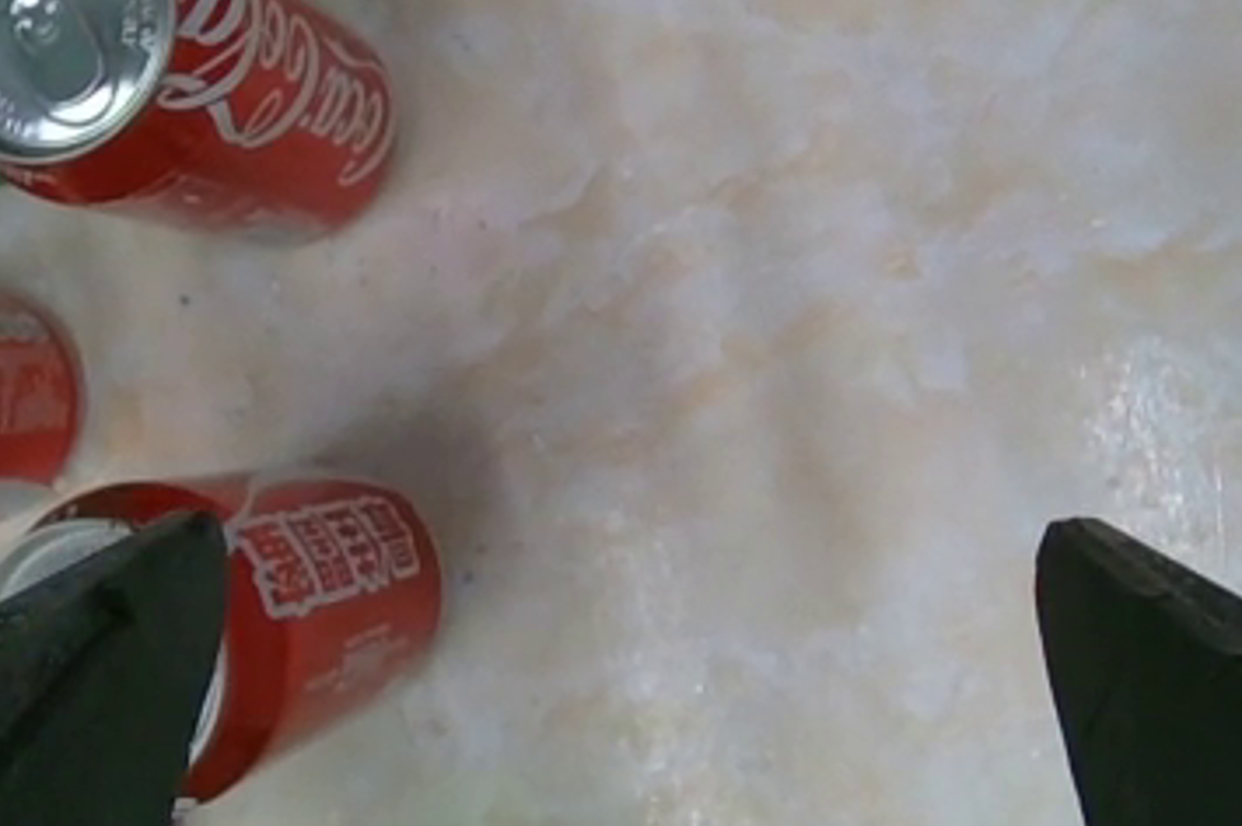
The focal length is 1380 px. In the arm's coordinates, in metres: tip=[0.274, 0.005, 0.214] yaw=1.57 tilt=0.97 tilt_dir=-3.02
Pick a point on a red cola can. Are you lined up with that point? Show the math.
Red cola can: at (334, 558)
Spot straight below the gripper: (776, 482)
Offset right in the picture ≈ -0.089 m
Offset up in the picture ≈ -0.015 m
Picture right, in the arm's axes = (cos(yaw), sin(yaw)) = (cos(1.57), sin(1.57)) = (0.001, 1.000)
Picture up, in the arm's axes = (-sin(yaw), cos(yaw)) = (-1.000, 0.001)
Move = offset right × picture right + offset up × picture up = -0.089 × (0.001, 1.000) + (-0.015) × (-1.000, 0.001) = (0.015, -0.089) m
Goal = tip + move = (0.274, 0.005) + (0.015, -0.089) = (0.289, -0.084) m
Length of the move = √(0.015² + (-0.089)²) = 0.090 m
Lined up (within 0.02 m)? 0.090 ≥ 0.02, so no
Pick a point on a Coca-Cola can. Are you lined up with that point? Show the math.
Coca-Cola can: at (131, 75)
Spot straight below the gripper: (776, 482)
Offset right in the picture ≈ -0.113 m
Offset up in the picture ≈ 0.078 m
Picture right, in the arm's axes = (cos(yaw), sin(yaw)) = (cos(1.57), sin(1.57)) = (0.001, 1.000)
Picture up, in the arm's axes = (-sin(yaw), cos(yaw)) = (-1.000, 0.001)
Move = offset right × picture right + offset up × picture up = -0.113 × (0.001, 1.000) + 0.078 × (-1.000, 0.001) = (-0.078, -0.113) m
Goal = tip + move = (0.274, 0.005) + (-0.078, -0.113) = (0.196, -0.108) m
Length of the move = √((-0.078)² + (-0.113)²) = 0.137 m
Lined up (within 0.02 m)? 0.137 ≥ 0.02, so no
